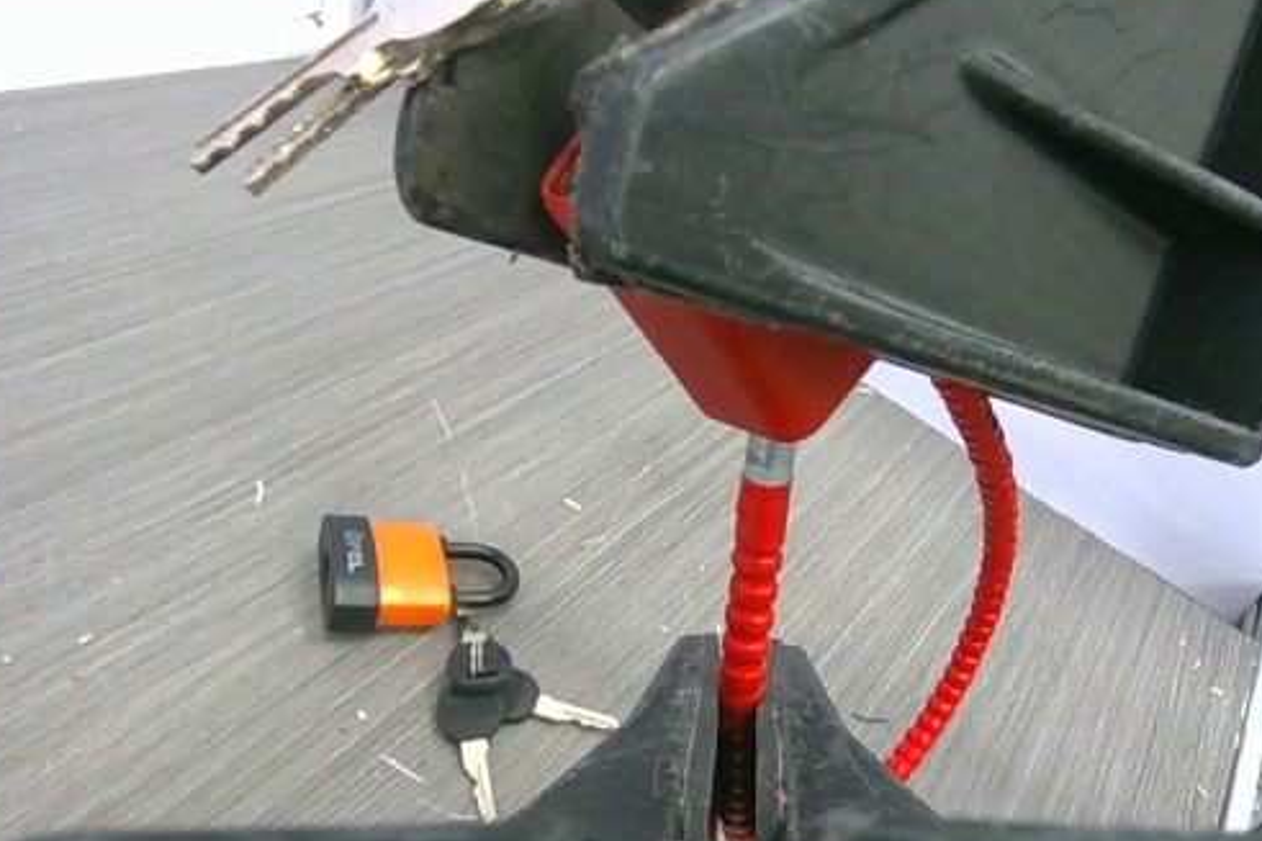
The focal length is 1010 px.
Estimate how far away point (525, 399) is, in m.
0.49
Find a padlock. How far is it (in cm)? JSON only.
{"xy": [381, 569], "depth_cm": 36.0}
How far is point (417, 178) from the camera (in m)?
0.08
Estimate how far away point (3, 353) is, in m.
0.40
